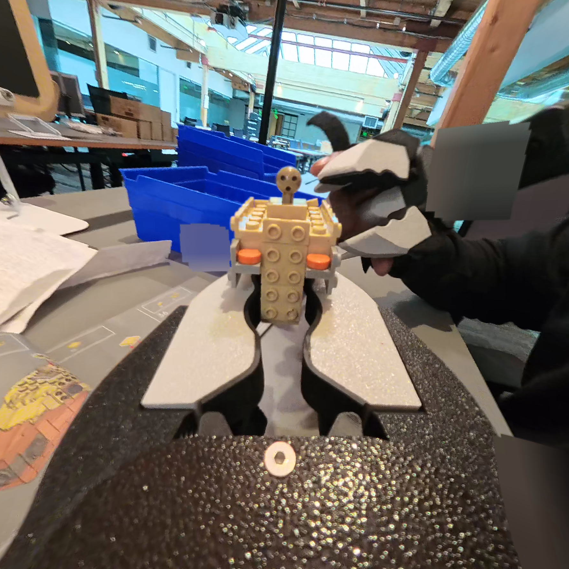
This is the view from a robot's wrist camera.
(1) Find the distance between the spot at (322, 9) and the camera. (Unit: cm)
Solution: About 473.6 centimeters.
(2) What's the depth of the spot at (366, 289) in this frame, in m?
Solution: About 0.423 meters.
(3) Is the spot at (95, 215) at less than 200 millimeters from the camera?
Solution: No.
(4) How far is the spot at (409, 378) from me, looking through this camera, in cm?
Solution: About 6.9 centimeters.
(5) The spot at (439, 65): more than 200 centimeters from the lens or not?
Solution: Yes.
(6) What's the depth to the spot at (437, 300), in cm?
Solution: About 37.2 centimeters.
